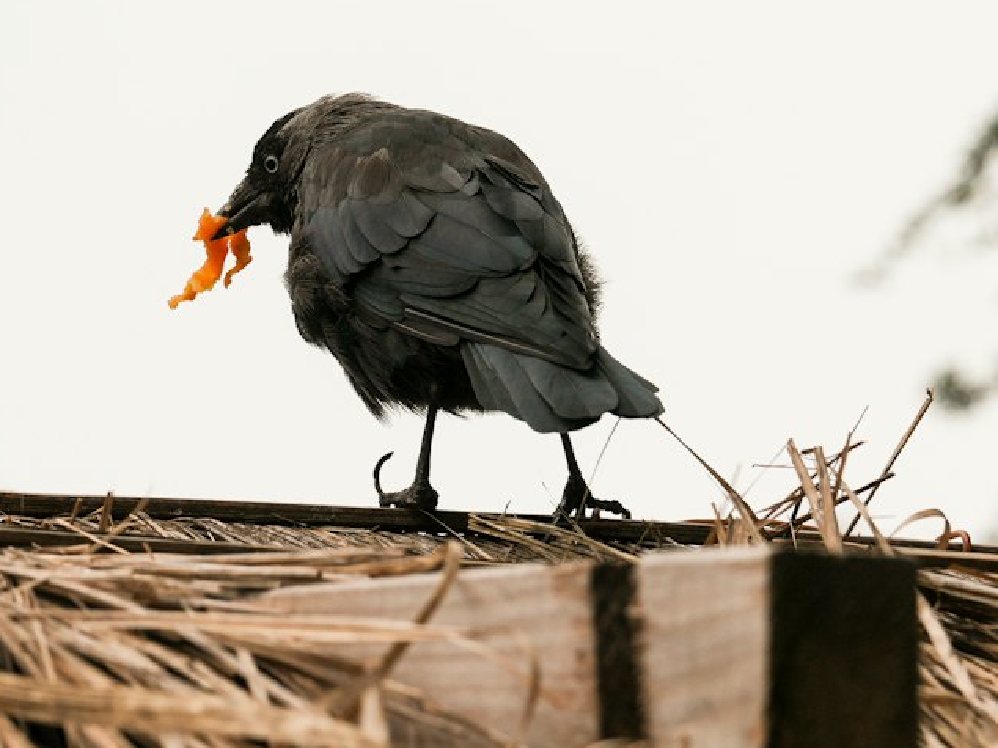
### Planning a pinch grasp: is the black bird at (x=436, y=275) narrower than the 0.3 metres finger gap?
Yes.

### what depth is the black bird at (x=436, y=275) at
Roughly 218 centimetres.

